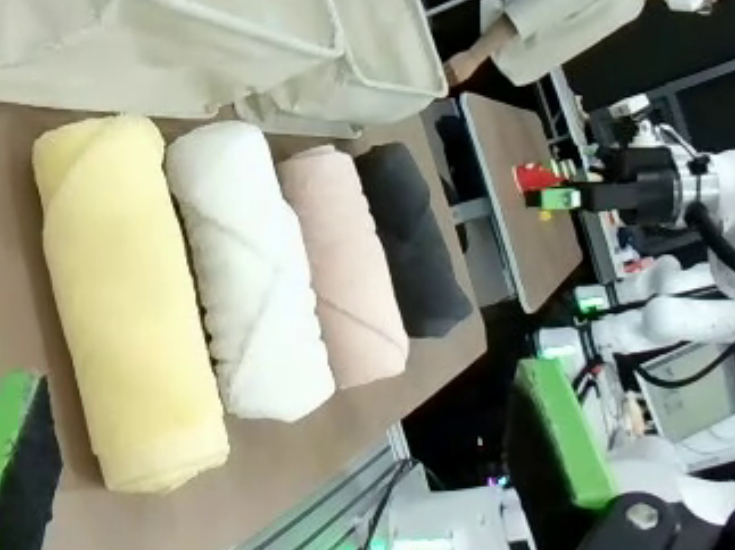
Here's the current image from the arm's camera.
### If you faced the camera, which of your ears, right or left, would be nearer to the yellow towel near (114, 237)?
right

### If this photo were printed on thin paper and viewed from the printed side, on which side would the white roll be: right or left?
left

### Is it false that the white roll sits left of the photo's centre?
no

